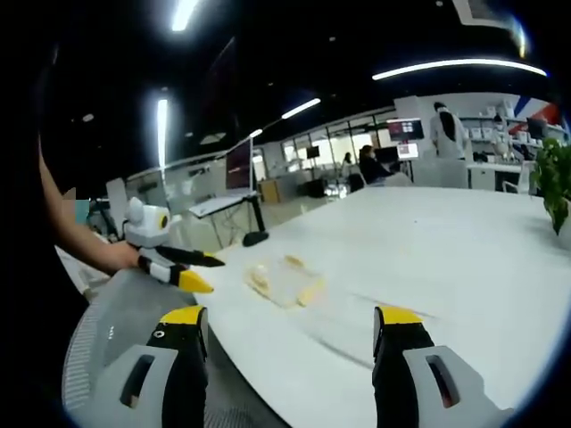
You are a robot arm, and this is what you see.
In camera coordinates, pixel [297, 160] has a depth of 5.20m.
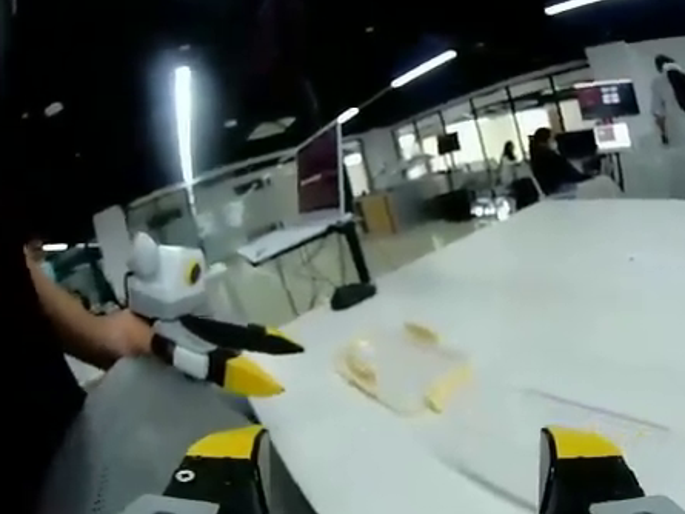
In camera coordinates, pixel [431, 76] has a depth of 4.68m.
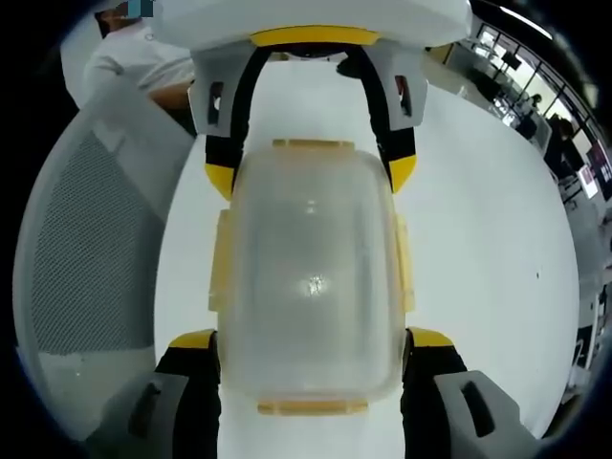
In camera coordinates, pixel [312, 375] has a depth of 0.09m.
